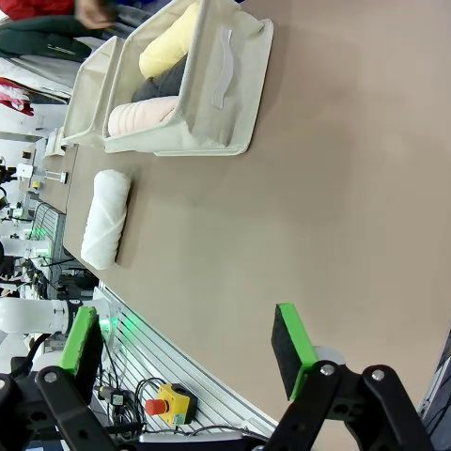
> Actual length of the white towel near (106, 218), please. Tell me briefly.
Looks like 22.0 cm.
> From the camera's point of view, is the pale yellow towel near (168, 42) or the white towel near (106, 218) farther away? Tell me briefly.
I think the white towel.
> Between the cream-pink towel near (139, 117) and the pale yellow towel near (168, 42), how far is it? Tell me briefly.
Close to 13.2 cm.
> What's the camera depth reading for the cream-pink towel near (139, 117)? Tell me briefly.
The depth is 50.1 cm.
